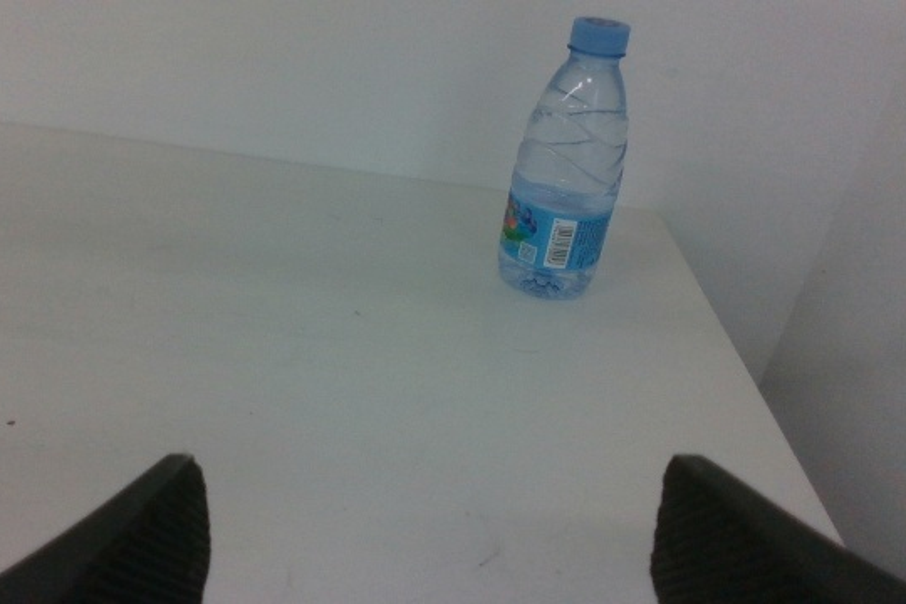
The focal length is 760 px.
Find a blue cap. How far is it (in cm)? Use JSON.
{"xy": [601, 34], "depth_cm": 42.0}
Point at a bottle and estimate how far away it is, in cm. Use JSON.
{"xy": [571, 156], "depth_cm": 44.4}
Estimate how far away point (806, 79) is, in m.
0.581
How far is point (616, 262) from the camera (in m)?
0.551
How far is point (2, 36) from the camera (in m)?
0.591
